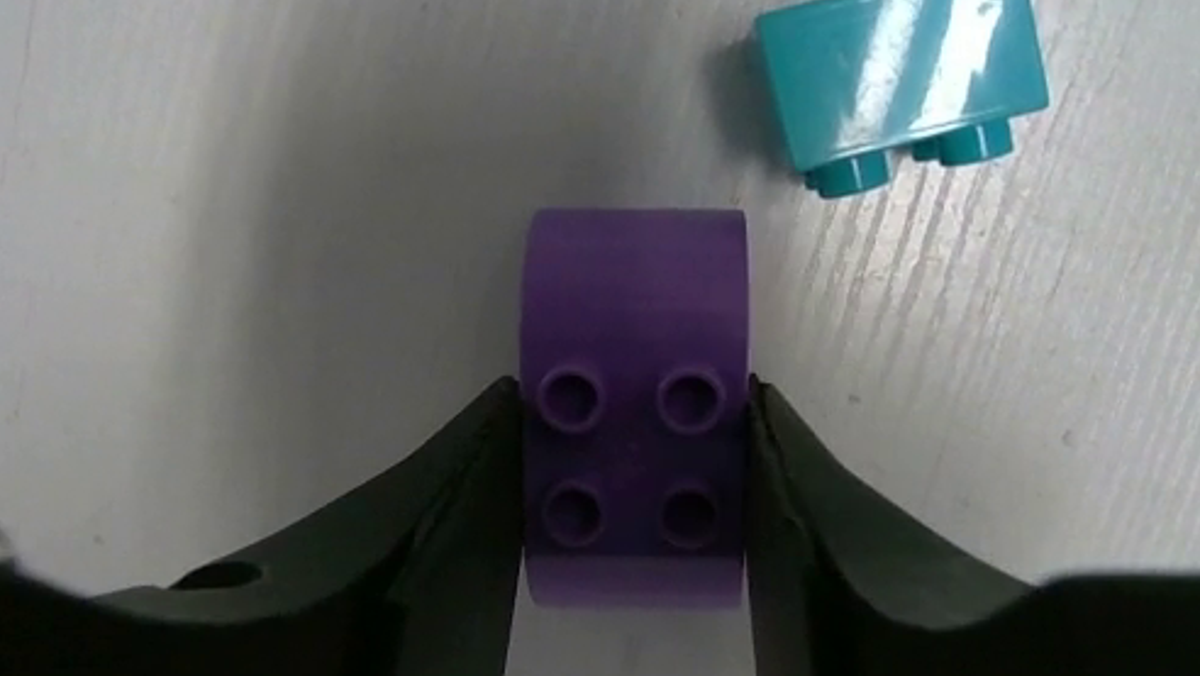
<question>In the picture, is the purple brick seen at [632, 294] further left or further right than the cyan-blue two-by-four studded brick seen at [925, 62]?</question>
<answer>left</answer>
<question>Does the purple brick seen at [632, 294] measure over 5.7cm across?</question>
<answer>No.</answer>
